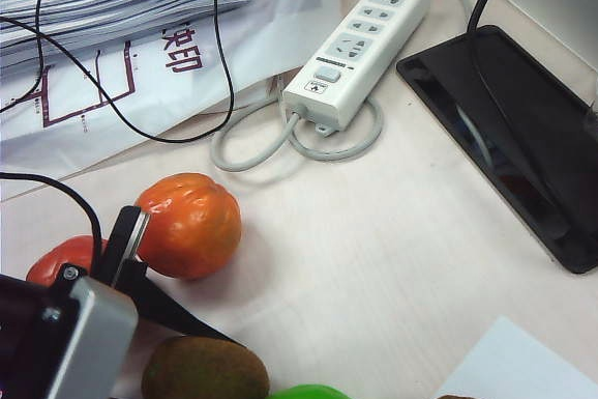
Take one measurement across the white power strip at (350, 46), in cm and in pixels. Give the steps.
Physical size: about 6.2 cm
Endpoints: (332, 32), (385, 72)
Size in pixels = sqrt((385 - 332)^2 + (72 - 32)^2) = 66 px
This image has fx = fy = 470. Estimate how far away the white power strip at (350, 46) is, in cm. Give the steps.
Depth = focal length * physical size / size in pixels = 470 * 6.2 / 66 = 44.2 cm
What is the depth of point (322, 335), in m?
0.334
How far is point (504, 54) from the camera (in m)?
0.447
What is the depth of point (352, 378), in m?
0.315
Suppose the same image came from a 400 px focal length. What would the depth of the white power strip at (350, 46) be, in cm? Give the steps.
Depth = focal length * physical size / size in pixels = 400 * 6.2 / 66 = 37.6 cm
